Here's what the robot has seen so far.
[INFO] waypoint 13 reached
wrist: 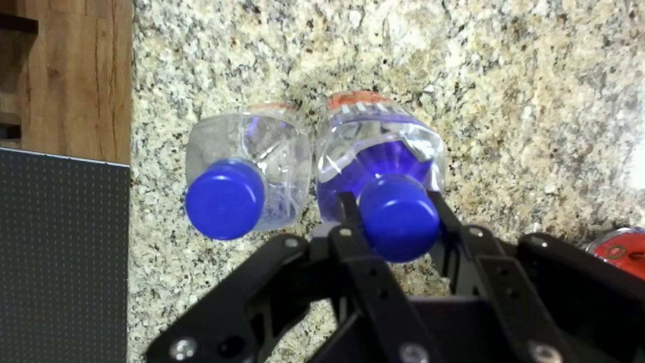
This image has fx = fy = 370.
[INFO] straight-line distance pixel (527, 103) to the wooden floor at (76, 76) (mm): 1264
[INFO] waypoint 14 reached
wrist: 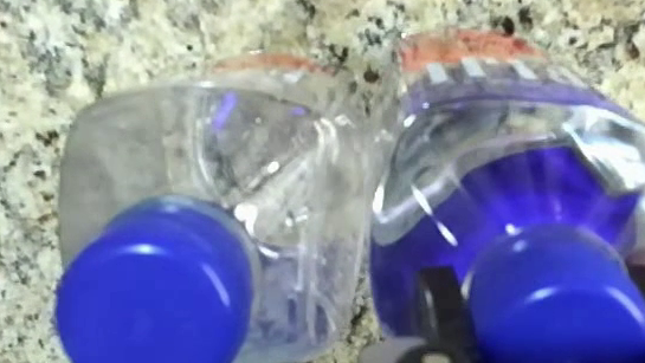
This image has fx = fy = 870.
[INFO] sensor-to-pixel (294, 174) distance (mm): 168
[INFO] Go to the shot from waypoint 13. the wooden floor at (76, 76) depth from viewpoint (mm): 1129
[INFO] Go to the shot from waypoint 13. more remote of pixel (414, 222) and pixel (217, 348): pixel (414, 222)
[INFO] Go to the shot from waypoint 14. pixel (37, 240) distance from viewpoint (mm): 326
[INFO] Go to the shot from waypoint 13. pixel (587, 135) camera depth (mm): 324
